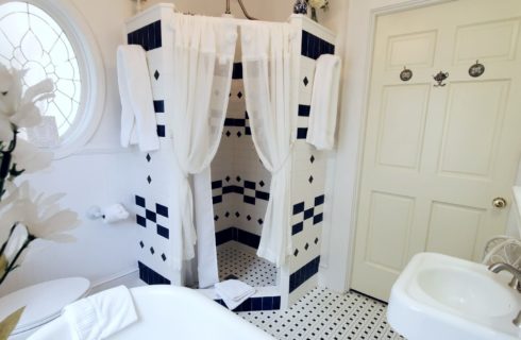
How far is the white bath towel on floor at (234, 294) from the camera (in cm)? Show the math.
Opposite edges: (227, 307), (253, 287)
Physical span ≈ 24.0 cm
Span in the image = √((253 - 227)² + (307 - 287)²) = 33 px
Focal length ≈ 270 px
Depth = focal length × physical span / span in the image = 270 × 24.0 / 33 = 196.4 cm
